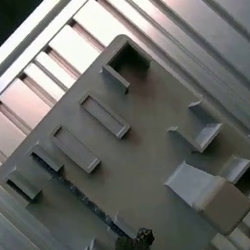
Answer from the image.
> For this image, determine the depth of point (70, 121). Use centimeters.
35.4 cm.
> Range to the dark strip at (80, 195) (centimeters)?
35.2 cm.
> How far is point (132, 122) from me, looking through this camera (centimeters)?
35.8 cm.
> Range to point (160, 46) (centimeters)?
36.8 cm.
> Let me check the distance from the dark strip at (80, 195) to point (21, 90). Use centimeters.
12.9 cm.
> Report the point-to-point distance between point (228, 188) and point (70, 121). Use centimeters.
18.7 cm.
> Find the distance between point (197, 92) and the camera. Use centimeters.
36.9 cm.
